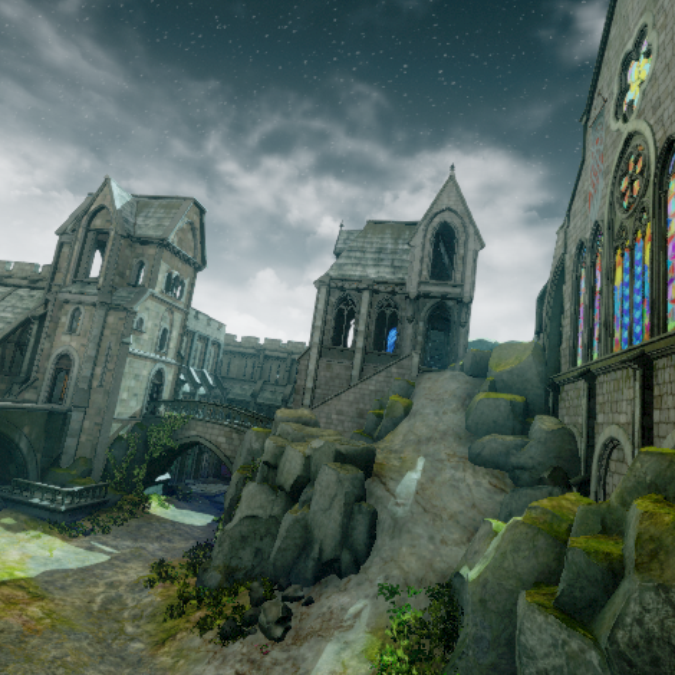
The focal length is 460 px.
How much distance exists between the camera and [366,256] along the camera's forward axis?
36.9m

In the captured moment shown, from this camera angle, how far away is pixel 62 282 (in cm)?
3218

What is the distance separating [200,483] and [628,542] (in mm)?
41946

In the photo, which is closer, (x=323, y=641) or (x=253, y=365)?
(x=323, y=641)

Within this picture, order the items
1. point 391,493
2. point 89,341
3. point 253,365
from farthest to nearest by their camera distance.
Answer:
point 253,365
point 89,341
point 391,493

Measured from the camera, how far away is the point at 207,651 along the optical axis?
48.8 feet

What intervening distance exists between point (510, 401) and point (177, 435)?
22415 millimetres

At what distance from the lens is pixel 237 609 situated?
16564mm

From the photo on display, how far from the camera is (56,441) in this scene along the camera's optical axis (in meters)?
28.7

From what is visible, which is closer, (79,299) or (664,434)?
(664,434)

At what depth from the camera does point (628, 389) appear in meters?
16.8

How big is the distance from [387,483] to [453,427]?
626 centimetres

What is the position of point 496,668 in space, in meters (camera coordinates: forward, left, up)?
(11.59, -3.77, -7.94)

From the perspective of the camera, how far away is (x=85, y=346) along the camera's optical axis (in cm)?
3105

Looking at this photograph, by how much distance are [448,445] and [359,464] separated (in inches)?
238

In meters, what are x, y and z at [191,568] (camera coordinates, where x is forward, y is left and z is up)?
(21.20, 6.78, -10.59)

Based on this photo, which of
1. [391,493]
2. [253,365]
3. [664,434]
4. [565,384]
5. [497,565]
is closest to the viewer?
[497,565]

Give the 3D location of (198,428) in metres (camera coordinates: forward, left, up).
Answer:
(32.53, 9.99, -6.46)

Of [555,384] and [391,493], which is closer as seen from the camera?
[391,493]

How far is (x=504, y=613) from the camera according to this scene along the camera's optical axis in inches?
476

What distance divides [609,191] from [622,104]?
4161 mm

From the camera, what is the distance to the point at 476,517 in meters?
18.9

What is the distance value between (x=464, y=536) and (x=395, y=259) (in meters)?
23.0
